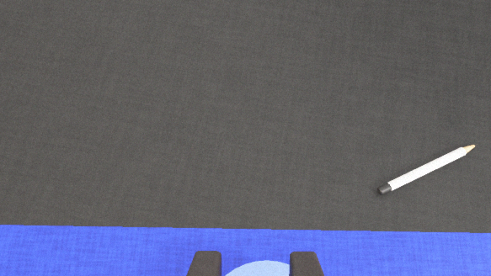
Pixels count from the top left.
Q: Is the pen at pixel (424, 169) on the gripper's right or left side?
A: Easy: right.
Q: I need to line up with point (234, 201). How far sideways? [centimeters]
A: It comes to 2.1 centimeters to the left.
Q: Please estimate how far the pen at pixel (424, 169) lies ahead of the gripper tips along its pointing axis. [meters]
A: 0.333 meters forward.
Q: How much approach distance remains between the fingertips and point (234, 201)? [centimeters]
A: Looks like 32.0 centimeters.
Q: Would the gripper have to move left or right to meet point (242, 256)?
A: Left, judging by the image.
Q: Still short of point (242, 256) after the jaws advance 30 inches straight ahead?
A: no
